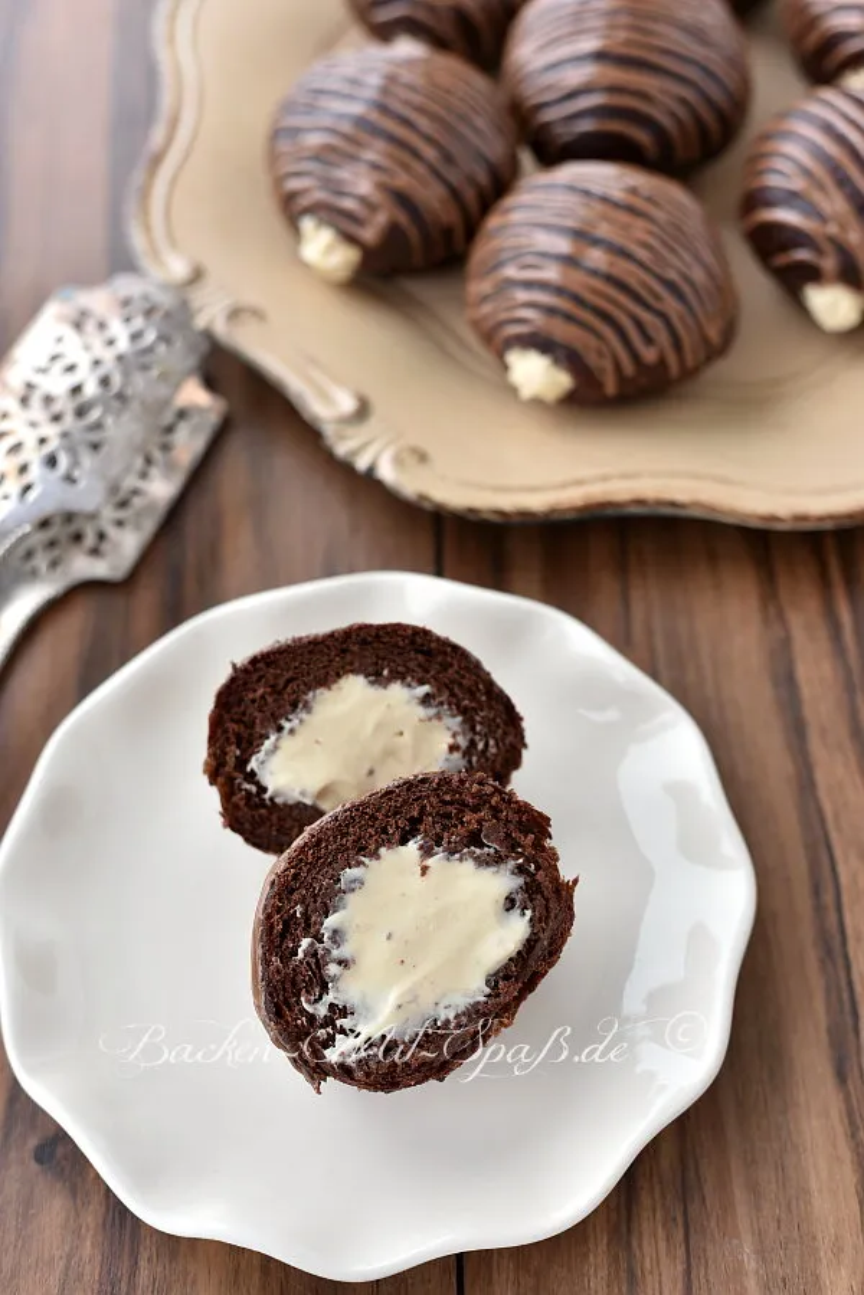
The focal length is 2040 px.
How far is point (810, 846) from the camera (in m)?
0.53
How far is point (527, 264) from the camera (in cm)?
56.6
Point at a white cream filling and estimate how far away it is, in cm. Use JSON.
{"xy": [416, 941], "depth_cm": 45.5}
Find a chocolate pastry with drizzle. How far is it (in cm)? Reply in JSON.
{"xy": [601, 284], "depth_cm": 55.9}
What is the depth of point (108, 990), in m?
0.48
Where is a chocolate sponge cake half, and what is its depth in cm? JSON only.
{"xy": [408, 931], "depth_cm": 45.5}
